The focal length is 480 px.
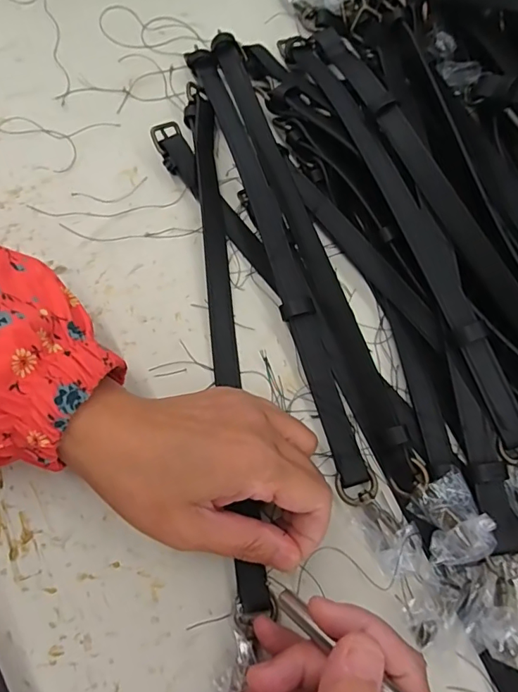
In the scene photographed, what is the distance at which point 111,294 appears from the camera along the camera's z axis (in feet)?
1.028

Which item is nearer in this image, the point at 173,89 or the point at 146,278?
the point at 146,278

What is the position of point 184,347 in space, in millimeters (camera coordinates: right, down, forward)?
(-47, 1, 302)

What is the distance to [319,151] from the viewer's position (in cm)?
32.6

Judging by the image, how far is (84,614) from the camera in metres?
0.253

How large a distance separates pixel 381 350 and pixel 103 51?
314 mm

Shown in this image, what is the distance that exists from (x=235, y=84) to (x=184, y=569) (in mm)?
324

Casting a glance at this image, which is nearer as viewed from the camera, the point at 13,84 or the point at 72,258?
the point at 72,258

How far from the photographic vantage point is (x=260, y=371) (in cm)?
30.1

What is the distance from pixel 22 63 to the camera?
1.207 ft

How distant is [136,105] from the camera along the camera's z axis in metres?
0.364

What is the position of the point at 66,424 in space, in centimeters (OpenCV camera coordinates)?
(-8.9, 3.6, 22.2)

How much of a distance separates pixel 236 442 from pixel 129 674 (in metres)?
0.135

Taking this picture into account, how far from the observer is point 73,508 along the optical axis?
0.270m

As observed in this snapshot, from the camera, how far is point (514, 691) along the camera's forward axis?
24.3cm

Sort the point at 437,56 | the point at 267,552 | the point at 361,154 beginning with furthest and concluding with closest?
the point at 437,56
the point at 361,154
the point at 267,552

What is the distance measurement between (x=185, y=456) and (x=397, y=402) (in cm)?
13.8

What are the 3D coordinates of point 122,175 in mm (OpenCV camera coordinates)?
(-97, -121, 341)

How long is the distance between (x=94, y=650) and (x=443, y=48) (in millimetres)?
446

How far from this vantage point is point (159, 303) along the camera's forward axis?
12.31 inches

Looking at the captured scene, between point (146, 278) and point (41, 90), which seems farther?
point (41, 90)

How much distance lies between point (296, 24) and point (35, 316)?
32.3cm

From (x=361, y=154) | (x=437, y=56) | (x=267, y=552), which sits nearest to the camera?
(x=267, y=552)
